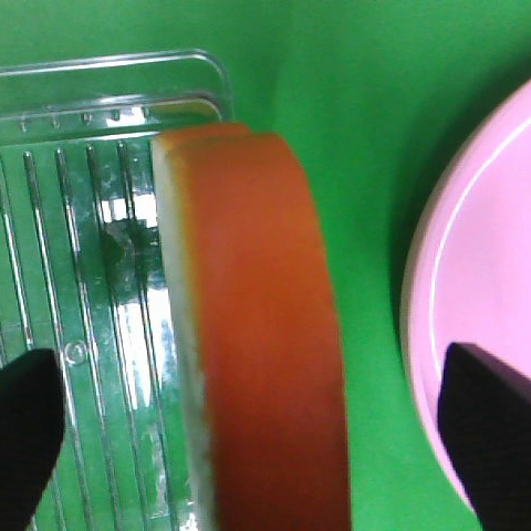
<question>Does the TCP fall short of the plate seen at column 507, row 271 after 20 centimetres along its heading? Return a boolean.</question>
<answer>false</answer>
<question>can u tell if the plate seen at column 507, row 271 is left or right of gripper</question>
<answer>Easy: right.</answer>
